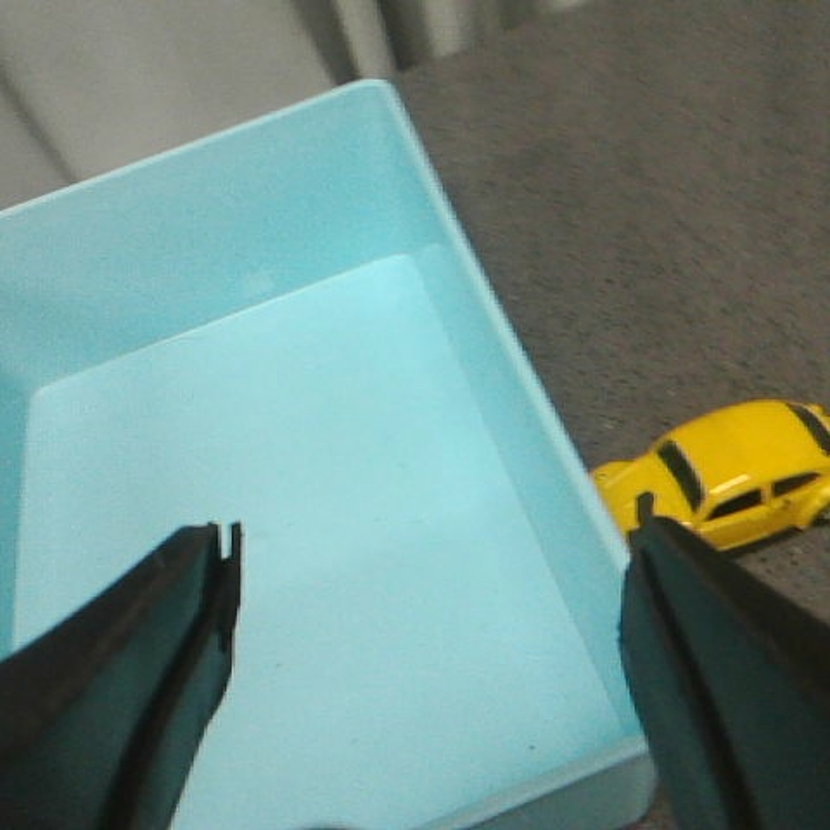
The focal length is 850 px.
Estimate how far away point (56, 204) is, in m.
0.389
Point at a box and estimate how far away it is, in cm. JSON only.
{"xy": [248, 327], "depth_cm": 44.9}
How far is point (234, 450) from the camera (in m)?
0.397
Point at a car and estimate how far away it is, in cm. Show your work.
Location: (754, 471)
Edge pixels: (717, 410), (753, 542)
Apparent size = √((753 − 717)² + (542 − 410)²) = 137 px
True size ≈ 4.9 cm
Distance from the camera = focal length × true size / apparent size = 850 × 4.9 / 137 = 30.4 cm
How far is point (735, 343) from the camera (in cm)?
37.0
